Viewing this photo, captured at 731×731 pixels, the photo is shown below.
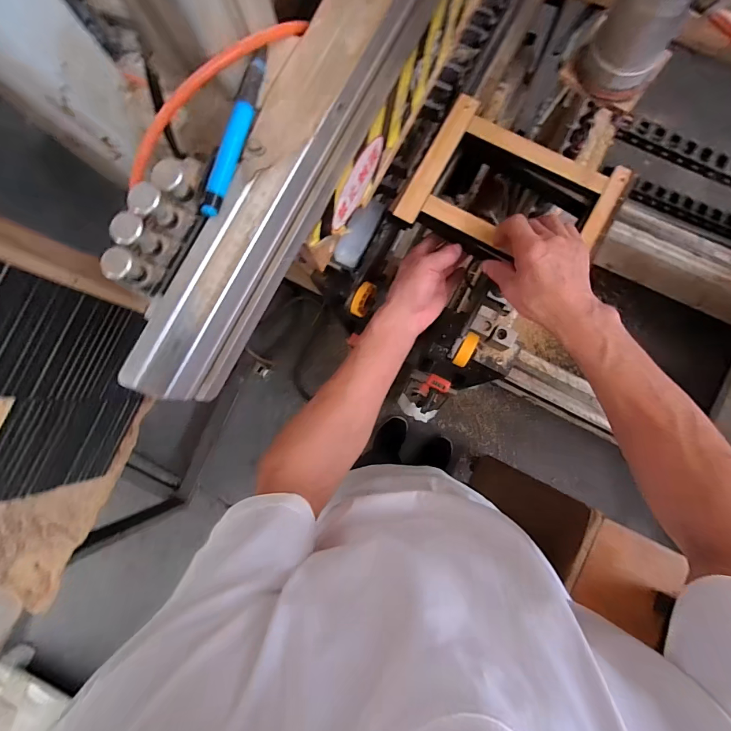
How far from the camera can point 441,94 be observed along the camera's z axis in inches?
22.13

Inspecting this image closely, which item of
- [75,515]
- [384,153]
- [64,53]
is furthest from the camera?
[75,515]

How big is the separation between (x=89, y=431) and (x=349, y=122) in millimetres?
774

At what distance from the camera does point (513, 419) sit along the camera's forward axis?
1473 mm

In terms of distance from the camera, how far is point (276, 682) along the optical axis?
175 millimetres

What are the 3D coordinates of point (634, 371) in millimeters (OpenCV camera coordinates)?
(245, 6, 336)

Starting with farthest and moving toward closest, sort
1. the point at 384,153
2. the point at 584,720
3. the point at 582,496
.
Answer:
the point at 582,496 > the point at 384,153 > the point at 584,720

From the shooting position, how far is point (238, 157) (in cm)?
25.2

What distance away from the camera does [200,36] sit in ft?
0.721

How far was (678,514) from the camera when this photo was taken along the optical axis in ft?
1.030

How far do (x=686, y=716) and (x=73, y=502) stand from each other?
1.078 m

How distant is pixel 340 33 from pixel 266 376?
4.498ft

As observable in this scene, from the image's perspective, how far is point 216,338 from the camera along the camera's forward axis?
0.275 metres

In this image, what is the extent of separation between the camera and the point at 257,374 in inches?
58.80

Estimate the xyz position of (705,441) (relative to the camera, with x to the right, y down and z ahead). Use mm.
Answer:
(281, 63, 306)

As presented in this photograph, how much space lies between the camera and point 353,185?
375mm

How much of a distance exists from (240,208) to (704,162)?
5.079 ft

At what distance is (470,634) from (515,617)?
47mm

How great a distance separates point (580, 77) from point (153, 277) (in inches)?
20.93

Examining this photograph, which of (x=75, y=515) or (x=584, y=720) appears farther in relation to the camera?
(x=75, y=515)

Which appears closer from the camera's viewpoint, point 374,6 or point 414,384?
point 374,6

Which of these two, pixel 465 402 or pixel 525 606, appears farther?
pixel 465 402

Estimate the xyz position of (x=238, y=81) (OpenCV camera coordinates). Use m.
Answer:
(-0.088, -0.195, 0.254)
